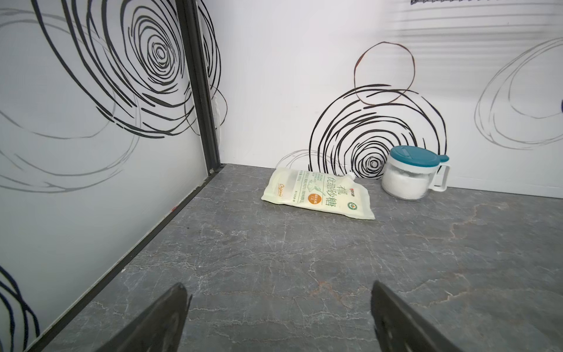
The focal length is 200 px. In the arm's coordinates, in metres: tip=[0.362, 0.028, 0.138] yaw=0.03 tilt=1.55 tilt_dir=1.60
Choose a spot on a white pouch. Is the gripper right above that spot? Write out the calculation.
White pouch: at (318, 196)
Going straight down, the gripper lands: below the image
Offset right in the image ≈ 0.080 m
Offset up in the image ≈ 0.263 m
Image right, in the arm's axes = (cos(yaw), sin(yaw)) = (cos(0.03), sin(0.03)) = (1.000, 0.030)
Image up, in the arm's axes = (-sin(yaw), cos(yaw)) = (-0.030, 1.000)
Move = offset right * image right + offset up * image up = 0.080 * (1.000, 0.030) + 0.263 * (-0.030, 1.000) = (0.072, 0.265) m
New position = tip + move = (0.362, 0.028) + (0.072, 0.265) = (0.434, 0.293) m
Length of the move = sqrt(0.072^2 + 0.265^2) = 0.275 m
Lined up (within 0.02 m)? 0.275 >= 0.02, so no
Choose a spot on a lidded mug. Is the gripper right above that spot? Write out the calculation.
Lidded mug: at (414, 174)
Going straight down, the gripper lands: below the image
Offset right in the image ≈ 0.257 m
Offset up in the image ≈ 0.269 m
Image right, in the arm's axes = (cos(yaw), sin(yaw)) = (cos(0.03), sin(0.03)) = (1.000, 0.030)
Image up, in the arm's axes = (-sin(yaw), cos(yaw)) = (-0.030, 1.000)
Move = offset right * image right + offset up * image up = 0.257 * (1.000, 0.030) + 0.269 * (-0.030, 1.000) = (0.249, 0.277) m
New position = tip + move = (0.362, 0.028) + (0.249, 0.277) = (0.611, 0.305) m
Length of the move = sqrt(0.249^2 + 0.277^2) = 0.372 m
Lined up (within 0.02 m)? 0.372 >= 0.02, so no
